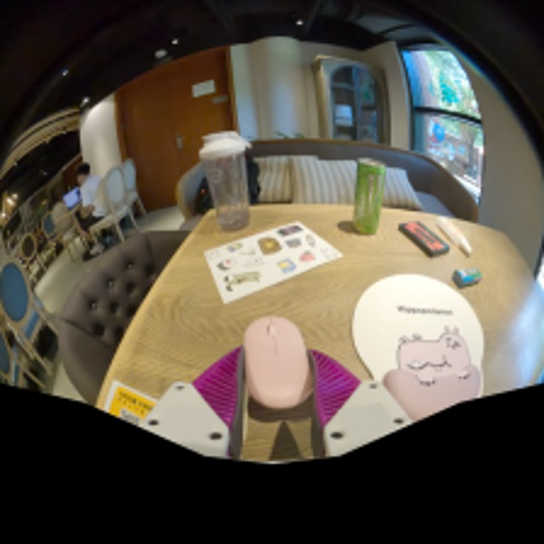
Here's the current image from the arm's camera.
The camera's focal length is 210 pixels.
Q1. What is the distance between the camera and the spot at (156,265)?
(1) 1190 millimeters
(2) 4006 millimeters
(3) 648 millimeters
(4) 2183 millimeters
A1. (3)

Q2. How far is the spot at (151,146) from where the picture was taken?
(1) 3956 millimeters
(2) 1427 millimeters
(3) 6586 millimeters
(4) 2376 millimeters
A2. (4)

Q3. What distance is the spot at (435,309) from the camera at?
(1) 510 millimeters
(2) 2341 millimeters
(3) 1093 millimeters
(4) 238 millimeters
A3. (4)

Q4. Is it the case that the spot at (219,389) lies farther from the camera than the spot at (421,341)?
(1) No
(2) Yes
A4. (1)

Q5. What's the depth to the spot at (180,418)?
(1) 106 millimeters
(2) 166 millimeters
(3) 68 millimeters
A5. (3)

